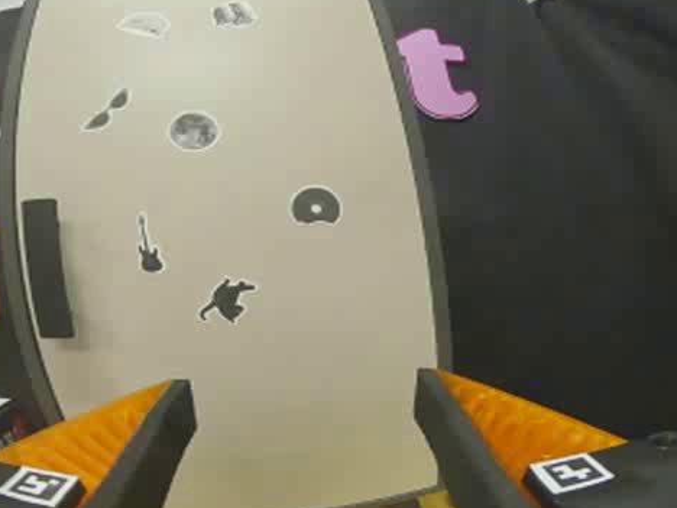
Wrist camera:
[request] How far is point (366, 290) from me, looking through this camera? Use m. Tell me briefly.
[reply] It's 0.422 m away.
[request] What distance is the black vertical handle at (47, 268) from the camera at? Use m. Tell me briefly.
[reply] It's roughly 0.347 m from the lens.
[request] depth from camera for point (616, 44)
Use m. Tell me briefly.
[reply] About 0.812 m from the camera.
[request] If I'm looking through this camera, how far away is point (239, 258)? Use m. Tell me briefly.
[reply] Point (239, 258) sits about 0.398 m away.
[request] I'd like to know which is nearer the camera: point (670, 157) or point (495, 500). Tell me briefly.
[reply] The nearer one is point (495, 500).
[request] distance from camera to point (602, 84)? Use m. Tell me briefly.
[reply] Depth: 0.879 m.
